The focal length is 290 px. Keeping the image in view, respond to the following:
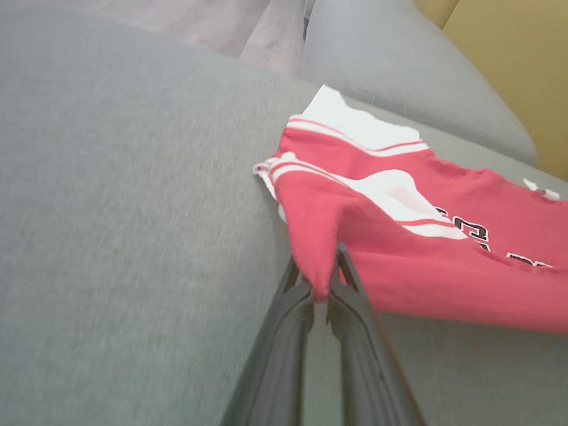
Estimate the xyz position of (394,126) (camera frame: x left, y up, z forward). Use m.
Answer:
(-0.136, 0.107, 0.345)

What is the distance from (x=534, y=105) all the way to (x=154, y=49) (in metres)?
0.936

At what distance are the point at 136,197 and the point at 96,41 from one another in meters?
0.231

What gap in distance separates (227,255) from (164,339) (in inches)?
2.25

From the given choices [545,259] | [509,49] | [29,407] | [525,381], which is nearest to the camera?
[29,407]

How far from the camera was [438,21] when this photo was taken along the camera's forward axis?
1.383 metres

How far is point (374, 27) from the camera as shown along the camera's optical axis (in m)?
0.760

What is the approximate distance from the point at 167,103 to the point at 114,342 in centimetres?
20.3

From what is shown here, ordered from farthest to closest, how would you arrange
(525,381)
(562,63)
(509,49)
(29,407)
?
(509,49)
(562,63)
(525,381)
(29,407)

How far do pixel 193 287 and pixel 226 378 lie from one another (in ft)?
0.174

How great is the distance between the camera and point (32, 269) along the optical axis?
0.520ft

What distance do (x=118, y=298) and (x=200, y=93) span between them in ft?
0.693

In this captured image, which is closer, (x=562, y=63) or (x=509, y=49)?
(x=562, y=63)

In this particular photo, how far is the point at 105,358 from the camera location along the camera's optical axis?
0.143 meters

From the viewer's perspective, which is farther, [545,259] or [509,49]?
[509,49]

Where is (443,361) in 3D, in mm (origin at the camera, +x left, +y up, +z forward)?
(-106, -99, 174)

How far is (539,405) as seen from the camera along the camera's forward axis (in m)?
0.171

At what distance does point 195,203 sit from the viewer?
0.205 m

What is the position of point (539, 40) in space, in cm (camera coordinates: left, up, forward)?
(-75.8, 51.9, 76.2)

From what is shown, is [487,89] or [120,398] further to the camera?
[487,89]

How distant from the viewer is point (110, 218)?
18.5cm

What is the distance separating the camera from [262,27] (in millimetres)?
1556

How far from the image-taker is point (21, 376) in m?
0.132
